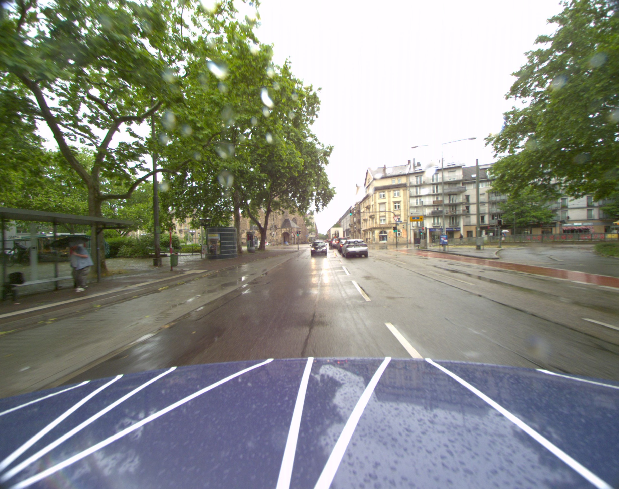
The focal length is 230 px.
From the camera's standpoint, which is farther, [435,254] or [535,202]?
[535,202]

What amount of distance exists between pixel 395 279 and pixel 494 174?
671 inches

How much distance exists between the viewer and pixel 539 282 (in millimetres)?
7842

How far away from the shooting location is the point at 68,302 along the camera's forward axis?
6.84 metres

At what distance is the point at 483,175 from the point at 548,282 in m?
63.9

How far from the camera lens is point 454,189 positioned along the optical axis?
183ft

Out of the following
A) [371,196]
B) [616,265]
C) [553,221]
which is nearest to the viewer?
[616,265]

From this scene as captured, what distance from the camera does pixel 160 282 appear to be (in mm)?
9853

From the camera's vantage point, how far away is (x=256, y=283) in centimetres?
1019

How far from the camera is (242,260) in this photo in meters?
20.3

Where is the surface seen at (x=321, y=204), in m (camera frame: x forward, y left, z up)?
(36.25, -1.87, 6.32)

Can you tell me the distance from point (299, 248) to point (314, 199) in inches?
328

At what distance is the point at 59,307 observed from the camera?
20.7ft

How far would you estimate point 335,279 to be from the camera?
31.9ft

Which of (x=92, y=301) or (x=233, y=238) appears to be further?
(x=233, y=238)

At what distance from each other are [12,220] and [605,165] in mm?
27537

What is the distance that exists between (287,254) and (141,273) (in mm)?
16539

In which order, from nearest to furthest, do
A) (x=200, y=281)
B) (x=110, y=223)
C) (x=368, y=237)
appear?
(x=110, y=223), (x=200, y=281), (x=368, y=237)

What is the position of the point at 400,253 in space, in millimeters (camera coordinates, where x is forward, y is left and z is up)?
(23437, -9329, -938)

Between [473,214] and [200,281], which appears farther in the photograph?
[473,214]

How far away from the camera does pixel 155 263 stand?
18474 millimetres

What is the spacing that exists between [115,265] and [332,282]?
17.6 meters

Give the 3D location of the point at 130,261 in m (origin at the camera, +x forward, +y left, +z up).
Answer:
(19.95, 15.51, -1.50)
